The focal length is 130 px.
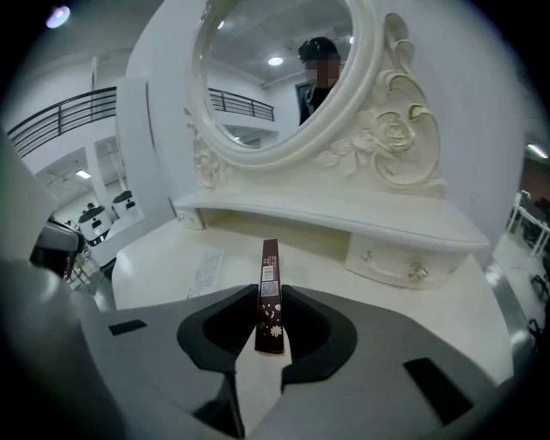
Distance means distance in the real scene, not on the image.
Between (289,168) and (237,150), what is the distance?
14.8 cm

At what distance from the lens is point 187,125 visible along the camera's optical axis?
352mm

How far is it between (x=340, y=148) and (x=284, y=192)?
14.1 cm

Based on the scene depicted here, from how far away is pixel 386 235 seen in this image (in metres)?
0.107

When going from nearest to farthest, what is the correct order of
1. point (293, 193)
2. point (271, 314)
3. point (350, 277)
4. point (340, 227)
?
point (271, 314), point (340, 227), point (350, 277), point (293, 193)

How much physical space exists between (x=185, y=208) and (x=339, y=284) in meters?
0.439

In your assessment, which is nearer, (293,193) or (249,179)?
(293,193)

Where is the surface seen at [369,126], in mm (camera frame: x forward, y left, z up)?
(151, -151, 150)

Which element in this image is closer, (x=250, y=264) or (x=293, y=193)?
(x=250, y=264)

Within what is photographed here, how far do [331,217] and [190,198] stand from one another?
0.438 metres

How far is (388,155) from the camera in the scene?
153 mm

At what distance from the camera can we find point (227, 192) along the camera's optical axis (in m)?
0.376

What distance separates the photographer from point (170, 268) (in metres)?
0.230

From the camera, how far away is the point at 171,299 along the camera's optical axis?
15.9 centimetres

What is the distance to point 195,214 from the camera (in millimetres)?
352

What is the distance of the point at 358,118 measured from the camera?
0.153 metres

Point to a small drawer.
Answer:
(403,262)

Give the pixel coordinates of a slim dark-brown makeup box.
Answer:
(269, 288)

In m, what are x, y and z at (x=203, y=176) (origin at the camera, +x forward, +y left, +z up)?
(0.437, 0.262, 0.166)
